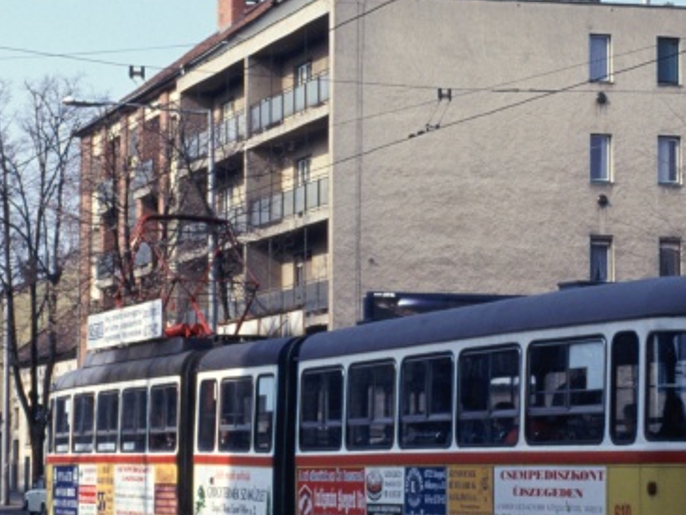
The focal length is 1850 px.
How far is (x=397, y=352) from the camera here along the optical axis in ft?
58.8

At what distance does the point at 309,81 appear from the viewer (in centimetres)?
5009

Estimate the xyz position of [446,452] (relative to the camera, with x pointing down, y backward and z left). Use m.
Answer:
(1.78, -16.86, -0.95)

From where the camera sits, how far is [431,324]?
1750cm

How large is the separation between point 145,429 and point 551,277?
26770 millimetres

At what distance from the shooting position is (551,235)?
164 feet

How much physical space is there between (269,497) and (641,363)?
23.4 feet

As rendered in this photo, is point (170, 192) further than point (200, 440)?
Yes

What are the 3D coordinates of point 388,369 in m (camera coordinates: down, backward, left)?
(1.10, -18.08, -0.44)

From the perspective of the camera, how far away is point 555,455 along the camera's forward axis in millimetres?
15161

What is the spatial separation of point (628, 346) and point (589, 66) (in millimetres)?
36496

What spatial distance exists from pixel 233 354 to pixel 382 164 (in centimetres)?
2710

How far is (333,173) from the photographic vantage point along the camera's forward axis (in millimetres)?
48526

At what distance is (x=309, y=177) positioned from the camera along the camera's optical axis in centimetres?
5125

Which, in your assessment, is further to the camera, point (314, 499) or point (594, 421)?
point (314, 499)

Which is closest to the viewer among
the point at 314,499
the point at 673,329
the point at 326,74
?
the point at 673,329

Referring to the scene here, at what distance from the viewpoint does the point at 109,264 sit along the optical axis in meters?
53.4

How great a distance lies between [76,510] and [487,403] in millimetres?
12267

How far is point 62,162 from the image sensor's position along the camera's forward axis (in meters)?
55.8

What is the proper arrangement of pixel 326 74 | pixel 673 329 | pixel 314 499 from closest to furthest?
1. pixel 673 329
2. pixel 314 499
3. pixel 326 74

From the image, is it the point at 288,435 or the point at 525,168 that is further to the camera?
the point at 525,168

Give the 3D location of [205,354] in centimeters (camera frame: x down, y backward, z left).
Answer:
(119, -2284, 169)

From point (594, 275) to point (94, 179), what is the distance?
1555 centimetres
